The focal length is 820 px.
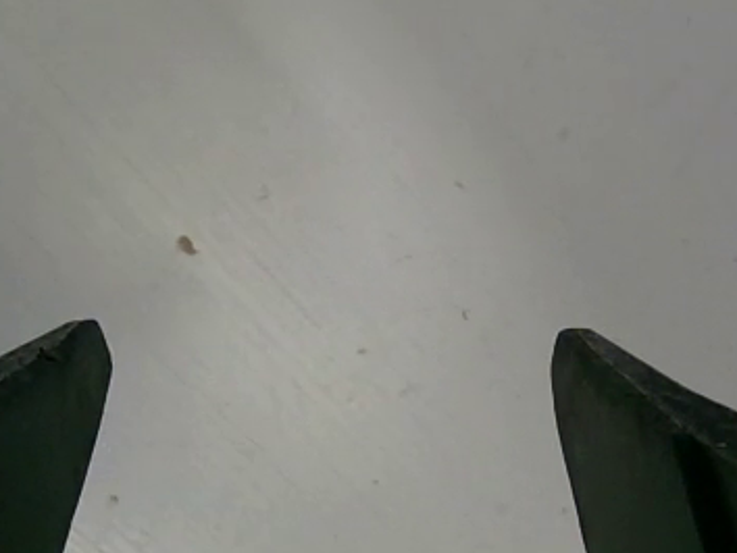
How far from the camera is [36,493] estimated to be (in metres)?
0.120

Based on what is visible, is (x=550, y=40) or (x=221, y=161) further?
(x=550, y=40)

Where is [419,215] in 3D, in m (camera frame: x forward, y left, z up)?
(0.290, -0.018, 0.022)

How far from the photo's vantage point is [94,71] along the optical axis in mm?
237

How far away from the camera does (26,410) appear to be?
0.379 ft

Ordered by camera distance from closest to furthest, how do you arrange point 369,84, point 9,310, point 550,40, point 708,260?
point 9,310 → point 369,84 → point 550,40 → point 708,260

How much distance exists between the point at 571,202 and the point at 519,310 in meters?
0.048

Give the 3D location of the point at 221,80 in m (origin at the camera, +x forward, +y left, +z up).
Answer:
(0.254, 0.046, 0.062)

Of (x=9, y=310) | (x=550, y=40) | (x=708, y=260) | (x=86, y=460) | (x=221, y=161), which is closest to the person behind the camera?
(x=86, y=460)

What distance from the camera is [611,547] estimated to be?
11.8 cm

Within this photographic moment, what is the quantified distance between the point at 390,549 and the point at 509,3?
0.670ft

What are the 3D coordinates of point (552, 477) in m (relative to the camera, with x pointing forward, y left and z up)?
(0.326, -0.073, -0.079)

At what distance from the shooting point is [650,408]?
10.2 cm

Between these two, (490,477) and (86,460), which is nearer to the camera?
(86,460)

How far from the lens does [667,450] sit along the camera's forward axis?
3.78 inches

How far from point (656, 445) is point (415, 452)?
20.2 centimetres

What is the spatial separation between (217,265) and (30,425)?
0.143 metres

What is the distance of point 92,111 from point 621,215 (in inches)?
8.22

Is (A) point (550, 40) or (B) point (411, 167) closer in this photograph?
(B) point (411, 167)

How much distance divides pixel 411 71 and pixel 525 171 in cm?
6.0

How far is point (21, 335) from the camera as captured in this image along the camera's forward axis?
0.233 m

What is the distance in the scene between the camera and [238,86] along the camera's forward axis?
25.7 cm

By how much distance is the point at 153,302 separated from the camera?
249 mm
